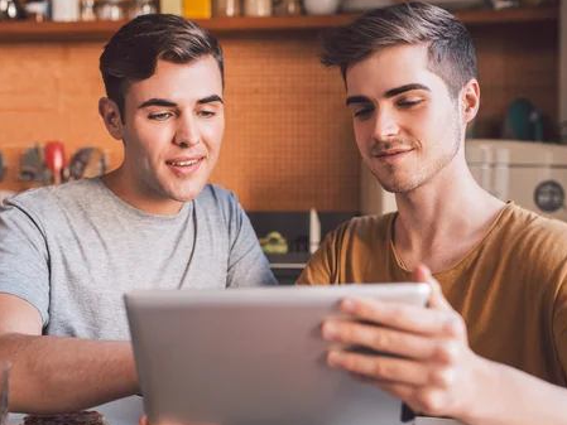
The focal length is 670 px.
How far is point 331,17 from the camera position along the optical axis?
3.01m

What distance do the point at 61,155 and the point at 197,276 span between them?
1950 millimetres

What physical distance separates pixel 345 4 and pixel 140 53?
1804mm

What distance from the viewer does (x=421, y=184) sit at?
50.3 inches

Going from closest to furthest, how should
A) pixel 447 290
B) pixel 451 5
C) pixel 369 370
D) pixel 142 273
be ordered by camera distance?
pixel 369 370 → pixel 447 290 → pixel 142 273 → pixel 451 5

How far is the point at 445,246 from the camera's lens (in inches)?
50.4

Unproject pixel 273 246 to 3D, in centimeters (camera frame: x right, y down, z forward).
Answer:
(-4, 14, 280)

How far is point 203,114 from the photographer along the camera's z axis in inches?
57.6

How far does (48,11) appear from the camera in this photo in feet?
10.5

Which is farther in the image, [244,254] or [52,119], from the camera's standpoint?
[52,119]

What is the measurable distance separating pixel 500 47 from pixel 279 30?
3.46 ft

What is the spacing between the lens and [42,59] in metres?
3.32

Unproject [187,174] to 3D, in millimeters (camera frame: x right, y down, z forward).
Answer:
(-206, -81, 1438)

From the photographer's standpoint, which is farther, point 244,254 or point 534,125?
point 534,125

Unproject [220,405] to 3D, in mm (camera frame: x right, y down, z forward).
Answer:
(-68, 207, 715)

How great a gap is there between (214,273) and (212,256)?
39 millimetres

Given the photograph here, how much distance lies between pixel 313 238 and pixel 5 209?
1.72 meters

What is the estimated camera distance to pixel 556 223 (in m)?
1.20

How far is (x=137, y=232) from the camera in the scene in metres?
1.50

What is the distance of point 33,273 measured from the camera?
133 cm

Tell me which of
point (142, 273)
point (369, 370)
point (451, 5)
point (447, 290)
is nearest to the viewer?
point (369, 370)

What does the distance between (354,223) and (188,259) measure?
0.39 meters

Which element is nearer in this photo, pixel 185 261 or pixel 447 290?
pixel 447 290
